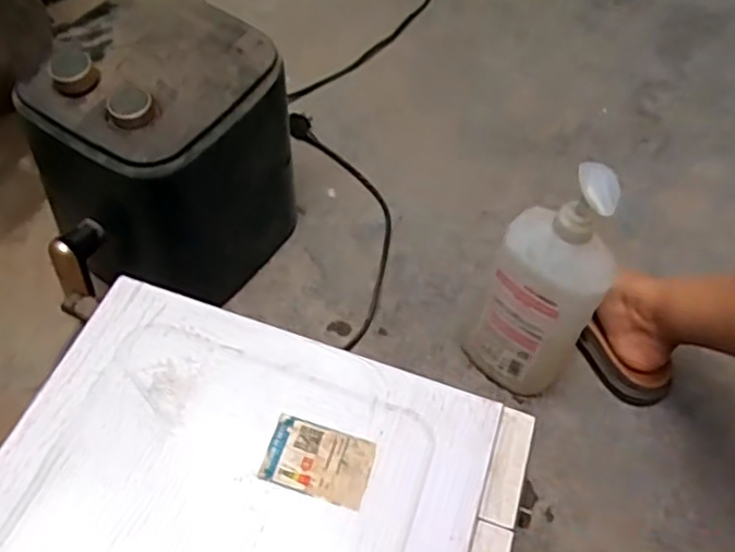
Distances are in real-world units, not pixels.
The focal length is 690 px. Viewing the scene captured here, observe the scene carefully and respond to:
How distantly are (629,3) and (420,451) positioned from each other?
109.6 cm

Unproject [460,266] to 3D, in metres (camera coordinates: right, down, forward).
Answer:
(0.119, -0.012, 0.874)

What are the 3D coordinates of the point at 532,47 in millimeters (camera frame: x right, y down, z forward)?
(271, -375, 1127)

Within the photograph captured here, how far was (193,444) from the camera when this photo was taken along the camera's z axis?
0.43 metres

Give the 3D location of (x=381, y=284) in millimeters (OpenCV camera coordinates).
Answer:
(17, 10, 839)

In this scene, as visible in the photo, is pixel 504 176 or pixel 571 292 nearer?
pixel 571 292

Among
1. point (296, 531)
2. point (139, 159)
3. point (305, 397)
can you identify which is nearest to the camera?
point (296, 531)

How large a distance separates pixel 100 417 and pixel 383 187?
22.53 inches

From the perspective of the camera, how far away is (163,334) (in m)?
0.47

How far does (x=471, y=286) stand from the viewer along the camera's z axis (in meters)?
0.86

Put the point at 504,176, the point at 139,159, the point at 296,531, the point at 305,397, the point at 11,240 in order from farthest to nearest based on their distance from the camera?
the point at 504,176 > the point at 11,240 > the point at 139,159 > the point at 305,397 > the point at 296,531

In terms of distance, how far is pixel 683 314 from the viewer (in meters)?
0.65

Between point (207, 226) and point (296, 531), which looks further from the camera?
point (207, 226)

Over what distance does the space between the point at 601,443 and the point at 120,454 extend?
0.52 meters

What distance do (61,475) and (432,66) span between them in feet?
2.77

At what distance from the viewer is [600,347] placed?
2.538ft

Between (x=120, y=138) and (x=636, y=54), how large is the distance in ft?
2.95

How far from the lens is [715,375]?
78.1cm

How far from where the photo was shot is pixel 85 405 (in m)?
0.44

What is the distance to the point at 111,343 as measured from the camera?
46.6cm

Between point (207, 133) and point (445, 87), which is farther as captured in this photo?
point (445, 87)

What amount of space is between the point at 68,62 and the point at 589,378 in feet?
2.08

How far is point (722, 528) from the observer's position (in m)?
0.70
